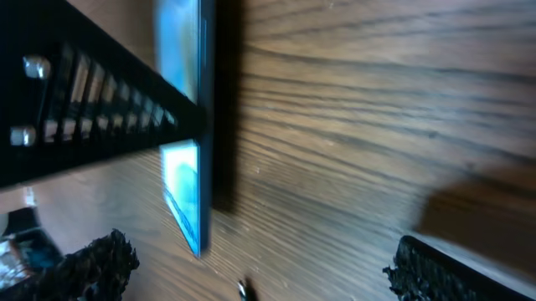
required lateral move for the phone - Left.
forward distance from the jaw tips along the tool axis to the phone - 85 mm.
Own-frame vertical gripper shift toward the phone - Up.
